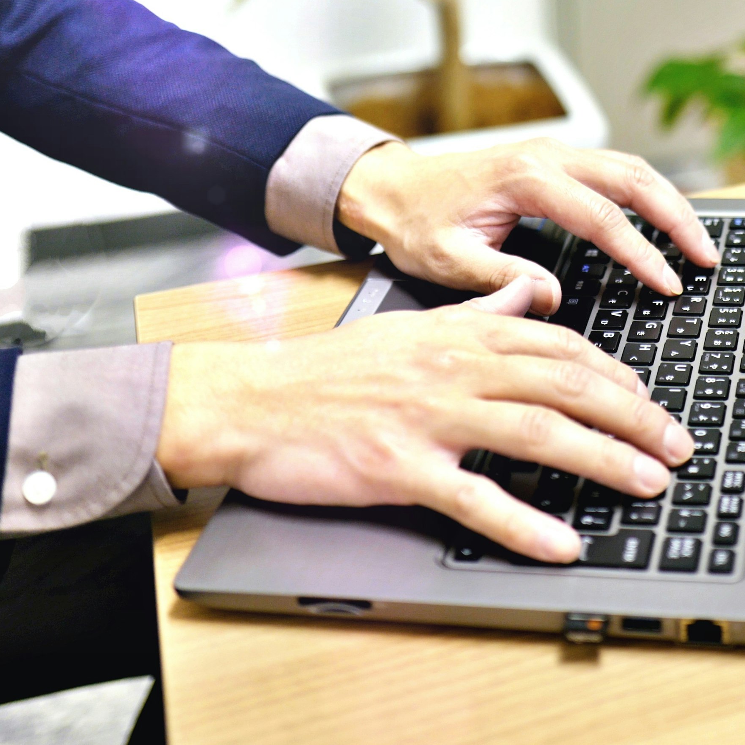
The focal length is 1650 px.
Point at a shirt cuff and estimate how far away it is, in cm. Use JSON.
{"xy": [85, 438], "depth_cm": 72.7}
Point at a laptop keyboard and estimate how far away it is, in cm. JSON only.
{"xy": [687, 384], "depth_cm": 75.5}
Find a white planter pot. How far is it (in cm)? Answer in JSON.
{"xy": [539, 55], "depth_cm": 147.2}
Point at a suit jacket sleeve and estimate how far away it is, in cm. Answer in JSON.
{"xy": [51, 44], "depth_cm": 101.2}
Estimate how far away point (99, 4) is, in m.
1.014
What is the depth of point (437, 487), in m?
0.676
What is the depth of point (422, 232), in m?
0.902
